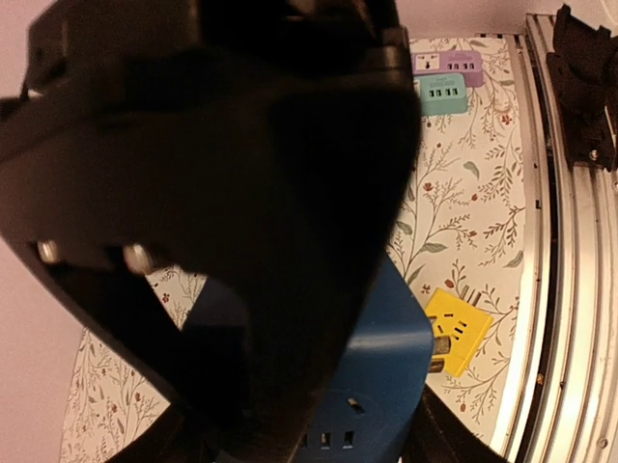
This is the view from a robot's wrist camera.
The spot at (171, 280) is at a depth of 48.5 cm.
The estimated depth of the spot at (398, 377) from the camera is 6.9 cm.
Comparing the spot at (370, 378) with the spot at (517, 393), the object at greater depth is the spot at (517, 393).
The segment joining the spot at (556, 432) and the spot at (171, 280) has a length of 54.1 cm.
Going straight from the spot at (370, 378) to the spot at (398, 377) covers 0.7 cm.
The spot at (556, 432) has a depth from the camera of 20.7 cm.
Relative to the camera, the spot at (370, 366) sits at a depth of 6.7 cm.
